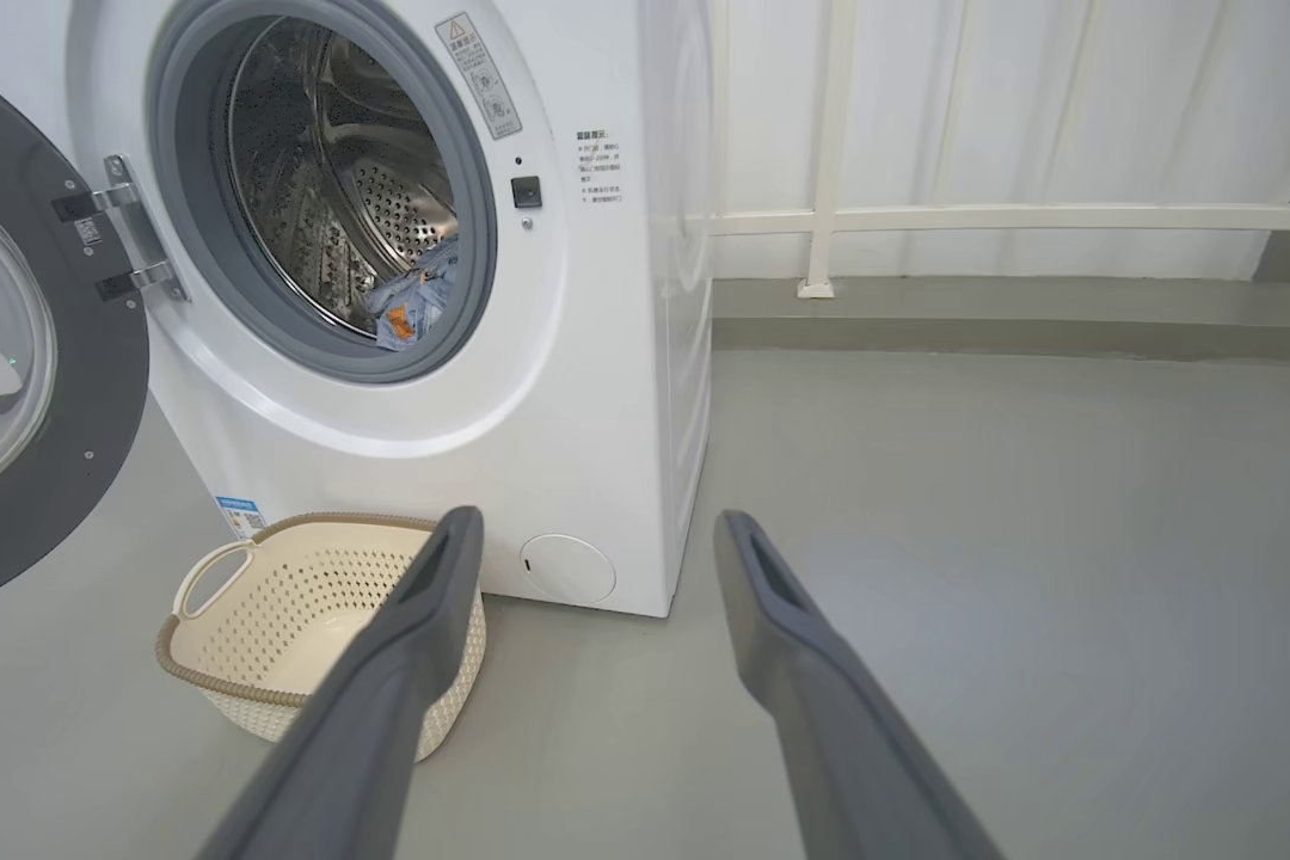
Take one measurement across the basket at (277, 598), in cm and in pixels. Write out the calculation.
Physical span ≈ 22.7 cm
Edge pixels: (204, 694), (342, 513)
Apparent span = √((342 − 204)² + (694 − 513)²) = 228 px
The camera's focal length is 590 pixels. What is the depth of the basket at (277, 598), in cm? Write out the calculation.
Depth = focal length × physical span / apparent span = 590 × 22.7 / 228 = 58.7 cm
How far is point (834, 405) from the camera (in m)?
0.99
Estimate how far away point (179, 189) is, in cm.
51.1
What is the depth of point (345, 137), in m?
0.73
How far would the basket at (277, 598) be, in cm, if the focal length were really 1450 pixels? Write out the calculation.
Depth = focal length × physical span / apparent span = 1450 × 22.7 / 228 = 144.4 cm
